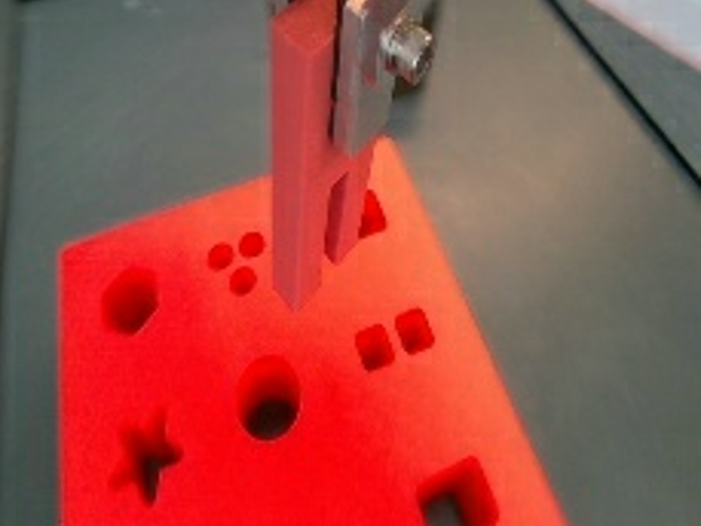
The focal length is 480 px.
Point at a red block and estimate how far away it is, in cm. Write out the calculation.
Pixel: (215, 429)
Endpoints: (62, 363), (491, 363)
Size in the image = 491 - 62 = 429 px
Actual size ≈ 23.7 cm
Distance from the camera = focal length · actual size / size in the image = 480 · 23.7 / 429 = 26.5 cm
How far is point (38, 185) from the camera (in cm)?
38.8
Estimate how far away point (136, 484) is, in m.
0.240
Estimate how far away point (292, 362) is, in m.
0.264
